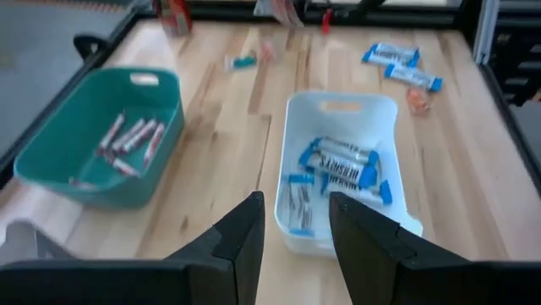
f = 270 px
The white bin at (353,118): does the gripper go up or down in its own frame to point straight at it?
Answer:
down
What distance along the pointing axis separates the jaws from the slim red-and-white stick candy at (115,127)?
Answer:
12.5 inches
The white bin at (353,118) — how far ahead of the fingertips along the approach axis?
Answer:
10.9 inches
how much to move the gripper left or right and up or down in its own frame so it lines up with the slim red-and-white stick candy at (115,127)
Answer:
left: 10.2 inches, then down: 2.0 inches
